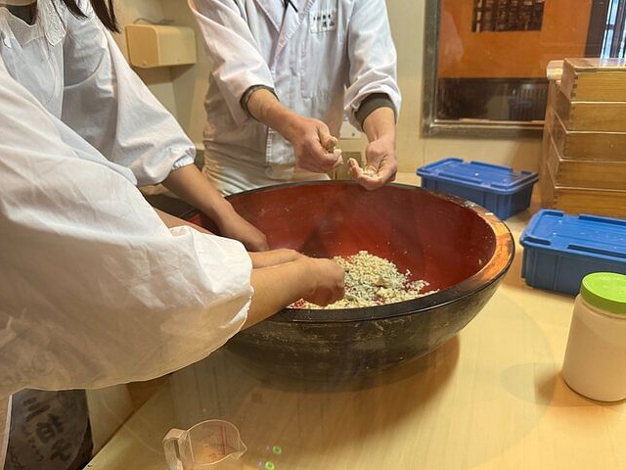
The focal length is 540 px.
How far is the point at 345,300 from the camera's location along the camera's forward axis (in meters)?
0.88

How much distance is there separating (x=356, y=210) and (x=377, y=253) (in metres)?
0.09

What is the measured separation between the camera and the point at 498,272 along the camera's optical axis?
66 centimetres

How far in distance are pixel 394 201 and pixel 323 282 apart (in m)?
0.43

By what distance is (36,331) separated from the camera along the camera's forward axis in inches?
17.6

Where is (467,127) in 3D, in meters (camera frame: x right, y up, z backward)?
(0.47, 0.32, -1.65)

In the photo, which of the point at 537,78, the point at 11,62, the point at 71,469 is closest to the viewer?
the point at 11,62

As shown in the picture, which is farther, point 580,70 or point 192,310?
point 580,70

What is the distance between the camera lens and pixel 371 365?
649 mm

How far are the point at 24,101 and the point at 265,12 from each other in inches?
33.3

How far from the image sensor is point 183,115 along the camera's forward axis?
1971mm

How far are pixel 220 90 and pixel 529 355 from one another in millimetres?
824

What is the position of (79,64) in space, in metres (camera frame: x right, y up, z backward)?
(-0.34, 0.25, -0.79)

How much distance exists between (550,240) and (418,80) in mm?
871

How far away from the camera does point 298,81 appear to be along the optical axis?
1.24 metres

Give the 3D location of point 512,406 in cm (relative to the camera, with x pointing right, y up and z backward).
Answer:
(25, -22, -68)

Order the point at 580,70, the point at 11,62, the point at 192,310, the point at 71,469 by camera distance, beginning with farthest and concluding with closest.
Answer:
1. the point at 580,70
2. the point at 71,469
3. the point at 11,62
4. the point at 192,310

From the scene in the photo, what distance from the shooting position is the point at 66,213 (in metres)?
0.42

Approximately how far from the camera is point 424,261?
1020 millimetres

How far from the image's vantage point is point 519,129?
63.2 inches

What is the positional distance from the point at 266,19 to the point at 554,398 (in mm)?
932

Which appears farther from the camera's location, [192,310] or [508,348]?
[508,348]

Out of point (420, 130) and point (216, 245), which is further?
point (420, 130)
